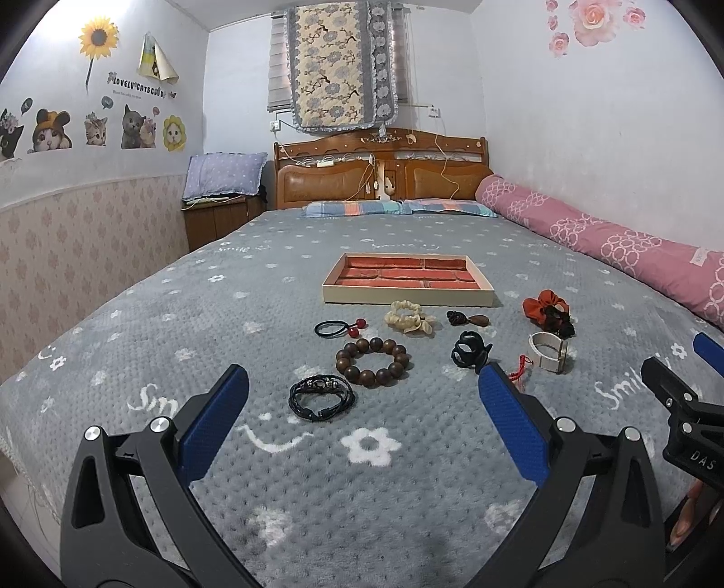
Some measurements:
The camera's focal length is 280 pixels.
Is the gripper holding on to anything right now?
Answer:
No, its jaws are open with nothing gripped between them.
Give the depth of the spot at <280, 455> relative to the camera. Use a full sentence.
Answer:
The z-distance from the camera to the spot at <280, 455> is 0.211 meters.
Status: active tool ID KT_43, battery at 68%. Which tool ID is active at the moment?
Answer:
KT_43
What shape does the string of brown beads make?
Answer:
A round ring
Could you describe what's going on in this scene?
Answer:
An open gripper with blue pads faces a large bed covered in a grey, white-patterned spread. Hair ties, a beaded bracelet and other small accessories are laid out on it in front of an open, divided box. Behind them are a brown headboard, a curtained window and walls with animal and flower stickers.
